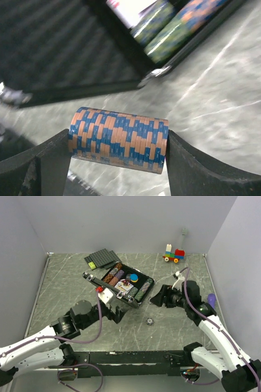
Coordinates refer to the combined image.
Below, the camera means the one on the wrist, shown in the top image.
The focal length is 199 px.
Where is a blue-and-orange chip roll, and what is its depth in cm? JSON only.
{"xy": [118, 139], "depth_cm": 13.1}
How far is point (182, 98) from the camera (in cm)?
32.1
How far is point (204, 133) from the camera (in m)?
0.299
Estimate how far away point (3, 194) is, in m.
0.062
